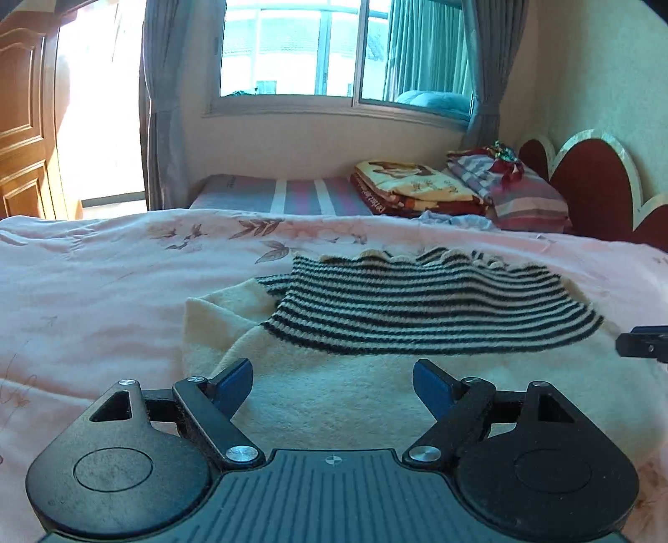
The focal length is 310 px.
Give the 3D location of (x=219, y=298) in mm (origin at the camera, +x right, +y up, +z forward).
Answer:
(-85, -7, 221)

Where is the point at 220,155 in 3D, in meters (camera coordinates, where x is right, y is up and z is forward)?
(-0.633, 0.750, 1.560)

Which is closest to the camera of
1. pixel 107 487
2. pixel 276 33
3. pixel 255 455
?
pixel 107 487

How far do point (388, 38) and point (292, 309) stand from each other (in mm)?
3367

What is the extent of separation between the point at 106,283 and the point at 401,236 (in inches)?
12.89

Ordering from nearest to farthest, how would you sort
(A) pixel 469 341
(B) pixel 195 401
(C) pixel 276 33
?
(B) pixel 195 401, (A) pixel 469 341, (C) pixel 276 33

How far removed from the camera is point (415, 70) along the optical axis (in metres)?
2.528

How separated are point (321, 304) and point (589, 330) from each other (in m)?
0.257

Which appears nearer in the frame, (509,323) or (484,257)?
(509,323)

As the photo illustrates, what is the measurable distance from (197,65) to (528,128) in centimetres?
208.8

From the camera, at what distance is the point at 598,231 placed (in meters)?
1.108

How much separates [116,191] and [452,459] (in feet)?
10.321

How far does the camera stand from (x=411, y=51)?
2.409m

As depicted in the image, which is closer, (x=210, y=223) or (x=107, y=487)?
(x=107, y=487)

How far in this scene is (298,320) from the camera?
0.205 metres

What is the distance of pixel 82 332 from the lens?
189 mm

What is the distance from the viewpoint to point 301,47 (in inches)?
57.01

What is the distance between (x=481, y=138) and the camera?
160.7 cm

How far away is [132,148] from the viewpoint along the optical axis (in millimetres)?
2146

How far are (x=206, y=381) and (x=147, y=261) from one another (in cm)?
24.2

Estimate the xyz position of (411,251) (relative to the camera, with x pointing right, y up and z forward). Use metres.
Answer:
(0.088, 0.043, 0.344)

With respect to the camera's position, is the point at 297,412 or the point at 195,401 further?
the point at 297,412

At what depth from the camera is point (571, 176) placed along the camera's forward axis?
124.8cm
